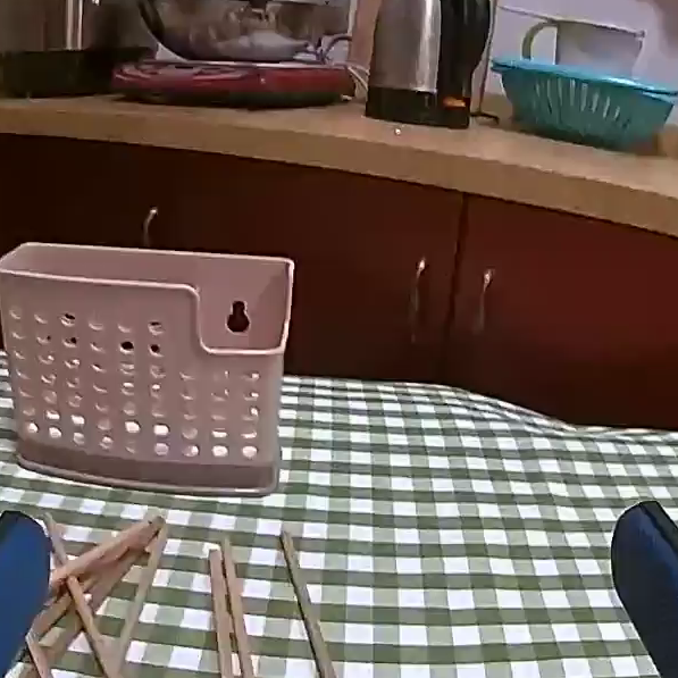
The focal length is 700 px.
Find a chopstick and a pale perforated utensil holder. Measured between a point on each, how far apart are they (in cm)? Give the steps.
Chopstick: at (323, 660), depth ~ 32.1 cm
Pale perforated utensil holder: at (147, 362), depth ~ 41.0 cm
Gap across the image ~ 18.0 cm
Depth gap = 41.0 - 32.1 = 8.9 cm
Distance = sqrt(gap across the image**2 + depth gap**2) = sqrt(18.0**2 + 8.9**2) = 20.1 cm
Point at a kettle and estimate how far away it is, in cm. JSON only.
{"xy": [430, 34], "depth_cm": 86.5}
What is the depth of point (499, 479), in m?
0.487
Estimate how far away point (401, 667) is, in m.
0.323
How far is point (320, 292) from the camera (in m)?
0.818
